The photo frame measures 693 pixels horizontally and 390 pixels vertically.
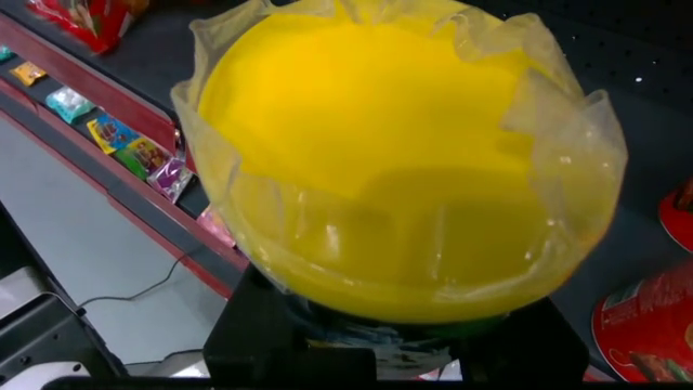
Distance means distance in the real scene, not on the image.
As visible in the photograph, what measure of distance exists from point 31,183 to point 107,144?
2.808ft

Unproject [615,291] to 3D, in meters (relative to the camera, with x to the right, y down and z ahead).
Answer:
(0.184, 0.065, 0.247)

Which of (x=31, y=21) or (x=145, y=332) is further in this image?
(x=145, y=332)

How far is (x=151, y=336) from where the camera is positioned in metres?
1.134

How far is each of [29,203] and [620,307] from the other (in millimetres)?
1785

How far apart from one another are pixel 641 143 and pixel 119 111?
1.750ft

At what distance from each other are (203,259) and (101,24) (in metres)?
0.862

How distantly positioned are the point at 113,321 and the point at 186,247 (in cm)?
33.3

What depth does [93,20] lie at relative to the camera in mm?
403

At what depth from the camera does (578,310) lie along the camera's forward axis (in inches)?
9.88

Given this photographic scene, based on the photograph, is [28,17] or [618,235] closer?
[618,235]

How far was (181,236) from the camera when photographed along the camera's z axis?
3.902ft

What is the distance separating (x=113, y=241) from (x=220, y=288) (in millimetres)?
475

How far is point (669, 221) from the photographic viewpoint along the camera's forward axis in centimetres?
26.7

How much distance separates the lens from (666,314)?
7.41 inches

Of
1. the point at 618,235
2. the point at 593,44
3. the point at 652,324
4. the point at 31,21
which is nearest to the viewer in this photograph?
the point at 652,324

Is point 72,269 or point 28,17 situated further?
point 72,269

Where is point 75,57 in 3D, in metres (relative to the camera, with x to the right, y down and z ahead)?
(-0.316, -0.163, 0.417)

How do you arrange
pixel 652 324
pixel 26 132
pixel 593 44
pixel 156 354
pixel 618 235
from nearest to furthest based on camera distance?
pixel 652 324 → pixel 618 235 → pixel 593 44 → pixel 156 354 → pixel 26 132

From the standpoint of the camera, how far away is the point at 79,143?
93.2cm

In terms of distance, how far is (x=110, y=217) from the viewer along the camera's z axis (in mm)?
1316

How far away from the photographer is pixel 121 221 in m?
1.304

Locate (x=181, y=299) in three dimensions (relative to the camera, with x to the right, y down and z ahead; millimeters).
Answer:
(-541, 335, 1179)
